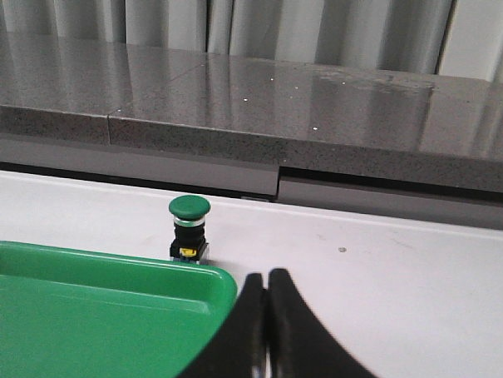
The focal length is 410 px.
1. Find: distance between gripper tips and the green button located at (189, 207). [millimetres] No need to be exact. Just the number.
271
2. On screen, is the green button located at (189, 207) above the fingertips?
yes
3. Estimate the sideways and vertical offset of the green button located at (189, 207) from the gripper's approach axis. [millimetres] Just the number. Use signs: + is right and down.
-73, 76
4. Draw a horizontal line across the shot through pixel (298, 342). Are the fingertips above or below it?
above
